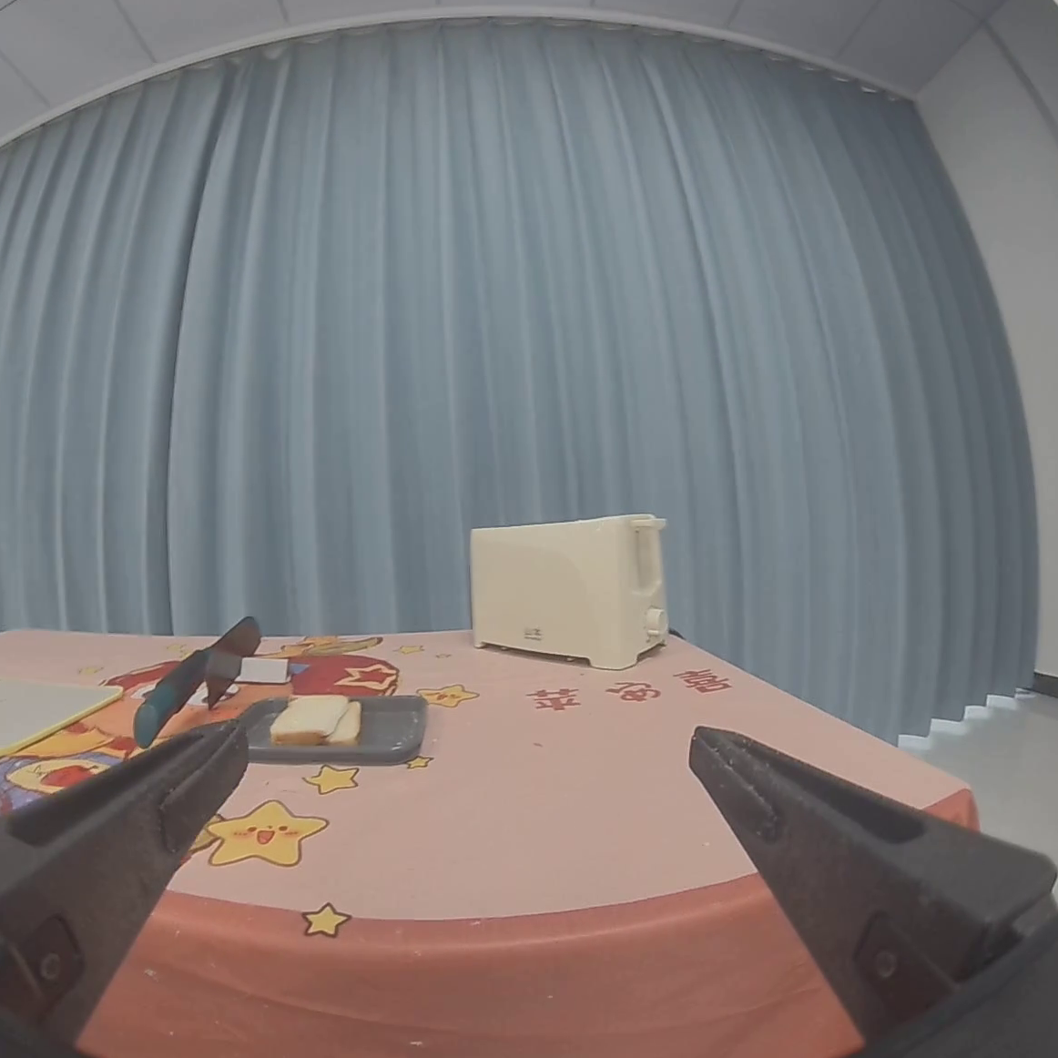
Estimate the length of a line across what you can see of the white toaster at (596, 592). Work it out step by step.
Actual size ≈ 23.4 cm
Endpoints: (472, 597), (664, 590)
Size in pixels = √((664 − 472)² + (597 − 590)²) = 192 px
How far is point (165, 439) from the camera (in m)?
1.219
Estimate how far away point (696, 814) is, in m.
0.206
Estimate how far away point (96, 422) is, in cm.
122.9
